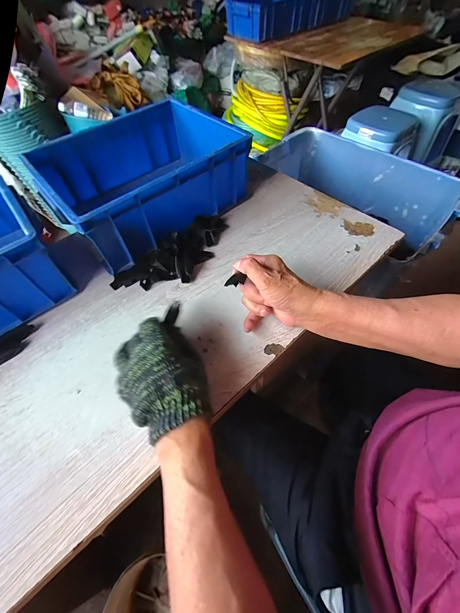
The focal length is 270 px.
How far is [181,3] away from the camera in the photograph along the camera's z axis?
1.917 m

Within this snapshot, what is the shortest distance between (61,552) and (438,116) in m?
2.175

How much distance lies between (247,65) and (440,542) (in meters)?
2.118

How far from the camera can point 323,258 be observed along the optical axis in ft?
1.523

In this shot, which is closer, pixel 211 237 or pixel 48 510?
pixel 48 510

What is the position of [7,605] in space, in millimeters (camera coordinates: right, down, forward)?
(-203, 273, 250)

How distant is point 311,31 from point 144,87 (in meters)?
1.083

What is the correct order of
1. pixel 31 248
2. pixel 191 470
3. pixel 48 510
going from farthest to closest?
pixel 31 248 > pixel 48 510 > pixel 191 470

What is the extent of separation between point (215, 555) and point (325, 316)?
25.9cm

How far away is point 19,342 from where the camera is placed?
15.62 inches

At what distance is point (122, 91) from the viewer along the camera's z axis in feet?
5.251

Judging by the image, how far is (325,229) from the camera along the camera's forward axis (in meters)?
0.502

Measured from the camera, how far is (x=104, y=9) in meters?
1.718

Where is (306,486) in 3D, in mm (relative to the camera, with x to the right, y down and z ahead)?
(123, 287, 430)

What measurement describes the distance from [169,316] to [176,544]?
23.5 cm

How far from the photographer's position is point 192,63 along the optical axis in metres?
2.051

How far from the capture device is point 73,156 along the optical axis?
521 millimetres

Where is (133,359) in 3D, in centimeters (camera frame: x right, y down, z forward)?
(-11.0, 6.0, 30.3)

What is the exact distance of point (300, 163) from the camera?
0.876 meters

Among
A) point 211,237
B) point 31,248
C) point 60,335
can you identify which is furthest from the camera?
point 211,237

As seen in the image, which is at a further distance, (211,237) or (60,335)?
(211,237)

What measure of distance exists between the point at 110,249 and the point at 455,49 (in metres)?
2.192

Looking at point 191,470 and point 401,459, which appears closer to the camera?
point 191,470
